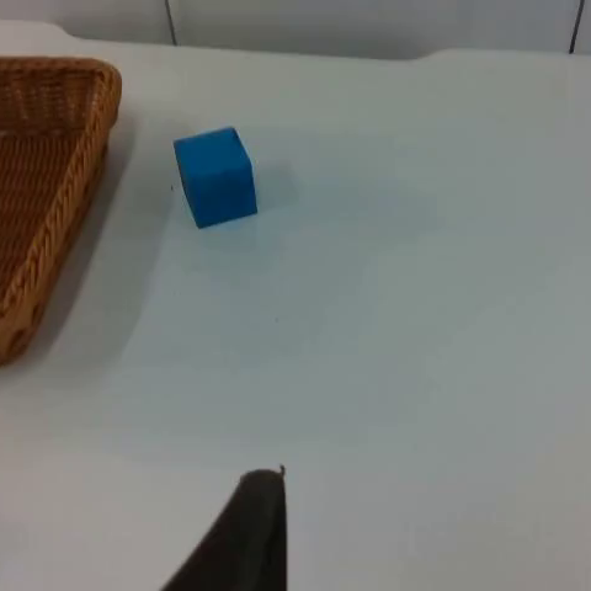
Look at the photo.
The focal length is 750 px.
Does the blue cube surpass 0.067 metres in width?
no

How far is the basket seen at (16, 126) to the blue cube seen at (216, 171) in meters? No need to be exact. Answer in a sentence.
That's roughly 0.22 metres.

